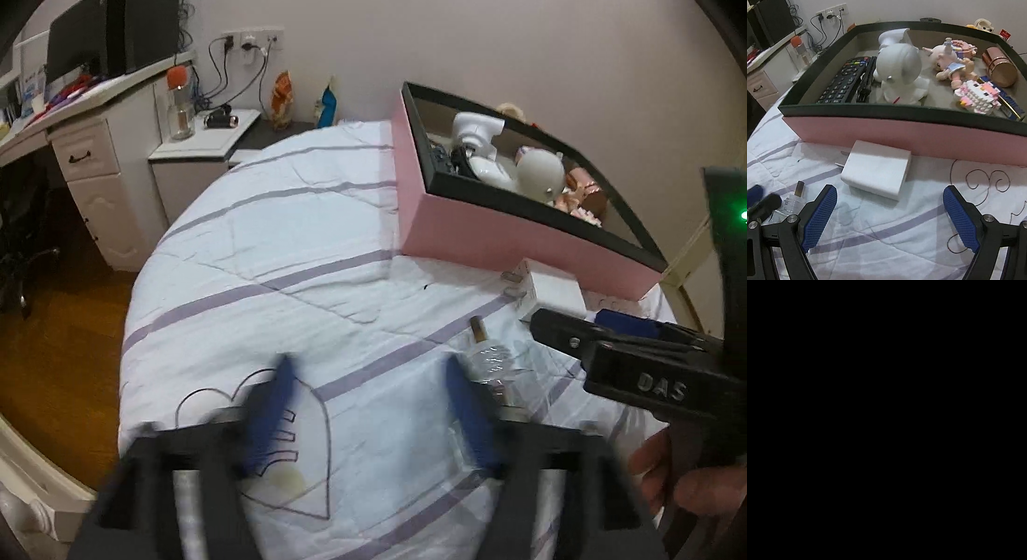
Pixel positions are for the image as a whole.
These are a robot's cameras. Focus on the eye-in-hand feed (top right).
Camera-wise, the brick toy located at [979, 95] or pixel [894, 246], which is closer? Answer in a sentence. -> Weighing the brick toy located at [979, 95] against pixel [894, 246] for camera distance, the nearer is pixel [894, 246].
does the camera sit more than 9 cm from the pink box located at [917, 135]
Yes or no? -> yes
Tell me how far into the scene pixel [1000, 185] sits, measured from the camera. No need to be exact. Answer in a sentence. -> In this image, the depth of pixel [1000, 185] is roughly 11 cm.
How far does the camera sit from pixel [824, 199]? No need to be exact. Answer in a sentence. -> The z-distance from the camera to pixel [824, 199] is 9 cm.
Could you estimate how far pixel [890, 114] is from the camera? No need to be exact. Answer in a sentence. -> From the viewpoint of this photo, pixel [890, 114] is 10 cm away.
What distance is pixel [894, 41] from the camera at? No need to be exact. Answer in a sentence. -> From where the picture was taken, pixel [894, 41] is about 19 cm away.
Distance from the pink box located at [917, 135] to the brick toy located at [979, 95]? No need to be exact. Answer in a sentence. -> The actual distance between the brick toy located at [979, 95] and the pink box located at [917, 135] is close to 8 cm.
